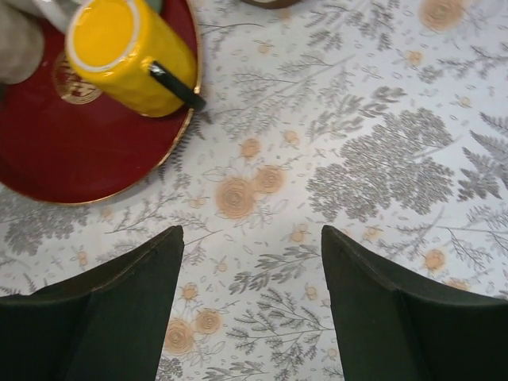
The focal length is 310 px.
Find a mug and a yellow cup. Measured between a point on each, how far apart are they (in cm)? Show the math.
Mug: at (21, 39), depth ≈ 33.2 cm
Yellow cup: at (122, 48), depth ≈ 24.6 cm
Difference across the image ≈ 15.4 cm
Depth difference = 33.2 − 24.6 = 8.6 cm
Straight-line distance = √(difference across the image² + depth difference²) = √(15.4² + 8.6²) = 17.6 cm
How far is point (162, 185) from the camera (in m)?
0.350
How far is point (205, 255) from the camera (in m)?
0.346
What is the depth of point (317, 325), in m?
0.332
